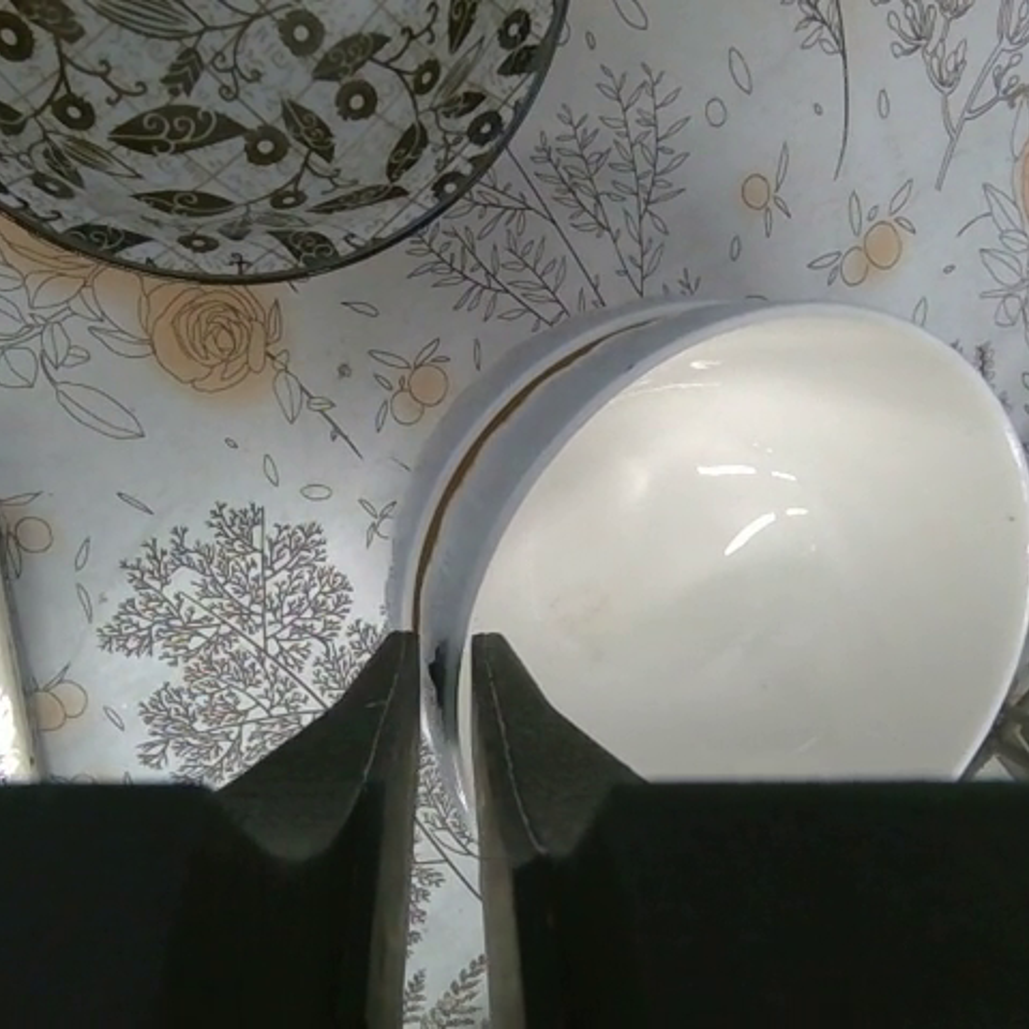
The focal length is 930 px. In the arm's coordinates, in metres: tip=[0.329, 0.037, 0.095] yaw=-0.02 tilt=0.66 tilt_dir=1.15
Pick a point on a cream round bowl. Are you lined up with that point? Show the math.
Cream round bowl: at (721, 504)
Spot straight below the gripper: (352, 510)
Offset right in the picture ≈ 0.074 m
Offset up in the picture ≈ 0.007 m
Picture right, in the arm's axes = (cos(yaw), sin(yaw)) = (cos(-0.02), sin(-0.02)) = (1.000, -0.020)
Picture up, in the arm's axes = (-sin(yaw), cos(yaw)) = (0.020, 1.000)
Move = offset right × picture right + offset up × picture up = 0.074 × (1.000, -0.020) + 0.007 × (0.020, 1.000) = (0.074, 0.006) m
Goal = tip + move = (0.329, 0.037) + (0.074, 0.006) = (0.403, 0.043) m
Distance to move = √(0.074² + 0.006²) = 0.074 m
Lined up (within 0.02 m)? 0.074 ≥ 0.02, so no
